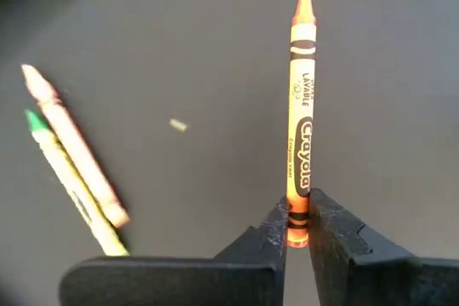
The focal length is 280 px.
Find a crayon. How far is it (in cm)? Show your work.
Location: (42, 92)
Edge pixels: (26, 65), (123, 223)
Apparent span = sqrt((123 - 26)**2 + (223 - 65)**2) = 185 px
Actual span ~ 9.7 cm
Depth = focal length * actual span / apparent span = 280 * 9.7 / 185 = 14.7 cm
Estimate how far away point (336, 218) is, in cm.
7.8
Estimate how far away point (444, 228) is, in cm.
16.0
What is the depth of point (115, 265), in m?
0.035
